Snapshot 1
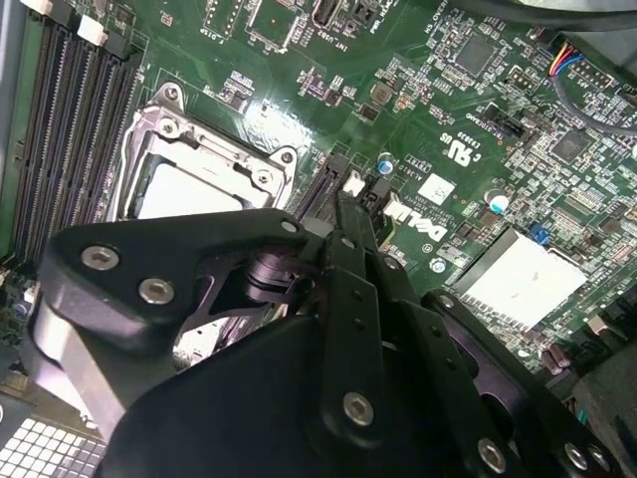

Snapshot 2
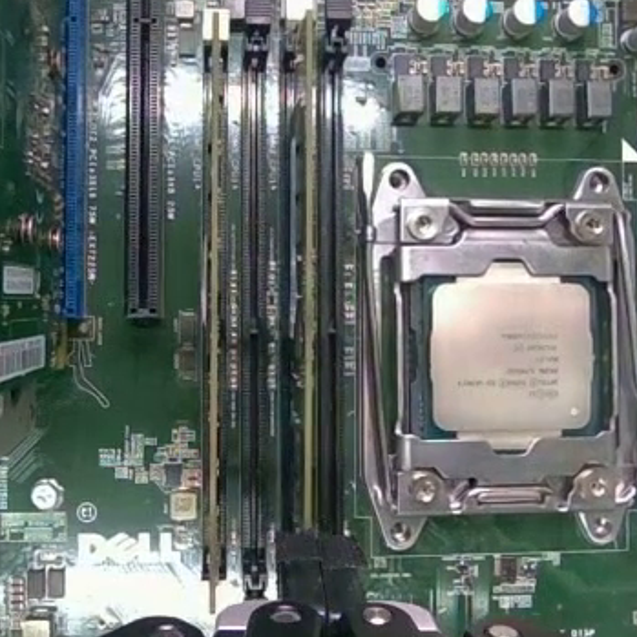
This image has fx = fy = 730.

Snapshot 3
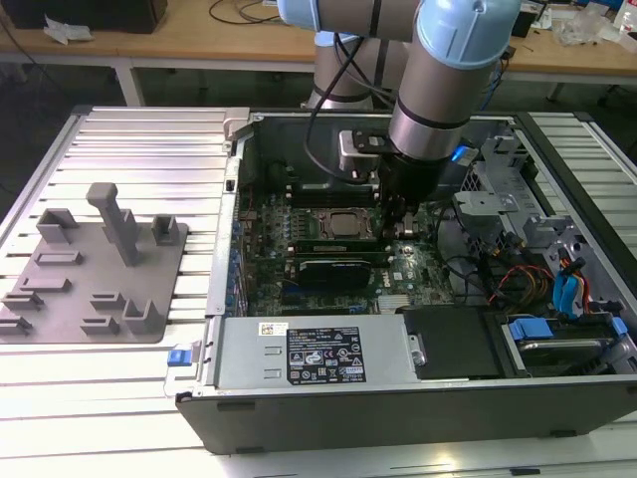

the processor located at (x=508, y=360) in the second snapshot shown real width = 4.4 cm.
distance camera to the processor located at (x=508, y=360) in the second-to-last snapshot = 18.9 cm.
